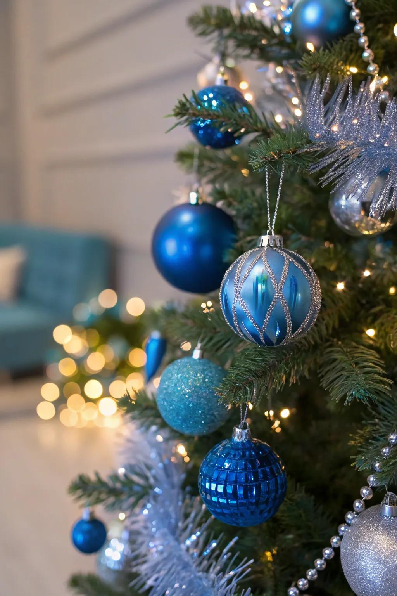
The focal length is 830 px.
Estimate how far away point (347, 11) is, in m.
0.749
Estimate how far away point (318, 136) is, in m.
0.653
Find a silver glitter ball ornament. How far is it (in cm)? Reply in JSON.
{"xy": [115, 562], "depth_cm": 91.0}
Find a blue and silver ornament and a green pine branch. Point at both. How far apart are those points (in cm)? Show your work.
Blue and silver ornament: pixel (271, 294), depth ≈ 64.6 cm
Green pine branch: pixel (223, 117), depth ≈ 70.6 cm
Offset in the image plane ≈ 15.4 cm
Depth offset = 70.6 - 64.6 = 6.0 cm
Straight-line distance = √(offset in the image plane² + depth offset²) = √(15.4² + 6.0²) = 16.5 cm
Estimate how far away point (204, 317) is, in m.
0.785
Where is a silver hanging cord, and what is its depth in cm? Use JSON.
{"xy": [268, 200], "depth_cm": 73.3}
